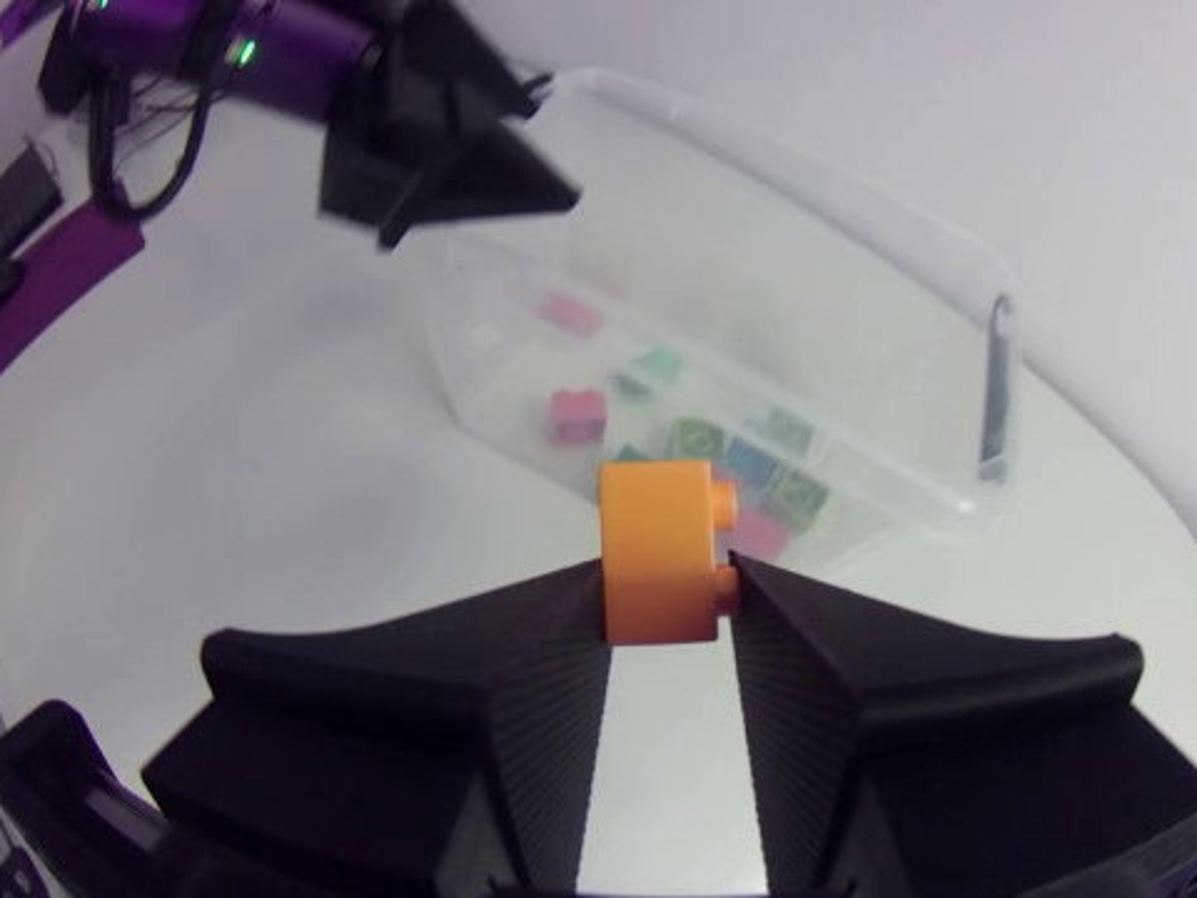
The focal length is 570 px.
the orange brick measured width = 1.9 cm
proximity winner the orange brick vs the container = the orange brick
the orange brick length = 3.1 cm
direct distance the container located at (729, 278)–the orange brick located at (659, 550) = 28.4 cm
